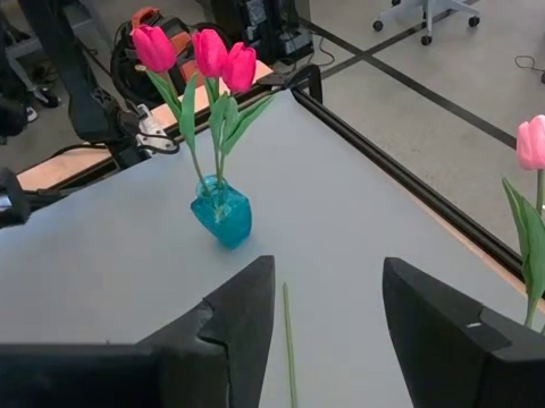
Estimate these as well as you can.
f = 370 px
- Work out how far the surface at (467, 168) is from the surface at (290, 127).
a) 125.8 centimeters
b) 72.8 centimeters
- a)
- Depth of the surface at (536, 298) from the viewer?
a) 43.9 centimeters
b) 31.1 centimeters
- b)
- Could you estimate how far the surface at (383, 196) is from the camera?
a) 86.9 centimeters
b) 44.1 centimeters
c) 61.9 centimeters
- c)
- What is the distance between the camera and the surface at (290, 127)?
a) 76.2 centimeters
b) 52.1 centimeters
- a)
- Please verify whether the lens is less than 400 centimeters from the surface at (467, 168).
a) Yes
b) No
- a)
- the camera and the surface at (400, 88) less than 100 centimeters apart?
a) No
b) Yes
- a)
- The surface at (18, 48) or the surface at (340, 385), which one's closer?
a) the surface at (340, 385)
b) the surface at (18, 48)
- a)
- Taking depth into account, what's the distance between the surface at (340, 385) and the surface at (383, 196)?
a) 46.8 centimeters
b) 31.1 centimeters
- b)
